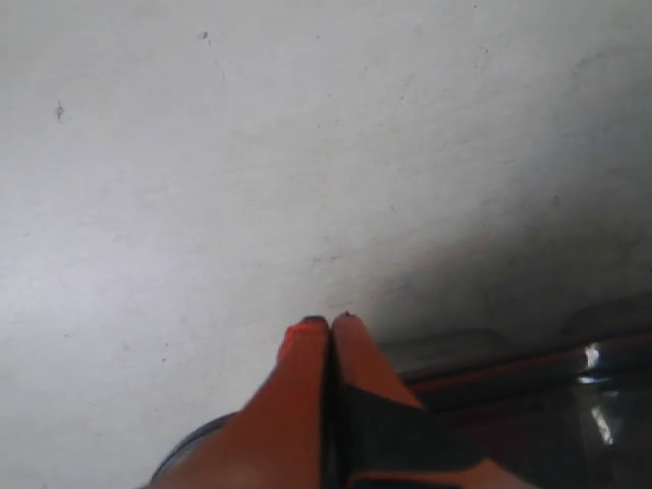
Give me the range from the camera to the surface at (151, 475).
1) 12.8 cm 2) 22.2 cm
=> 2)
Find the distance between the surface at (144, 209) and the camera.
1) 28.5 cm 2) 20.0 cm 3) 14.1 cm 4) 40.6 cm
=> 2)
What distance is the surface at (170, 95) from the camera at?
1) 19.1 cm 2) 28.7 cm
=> 1)
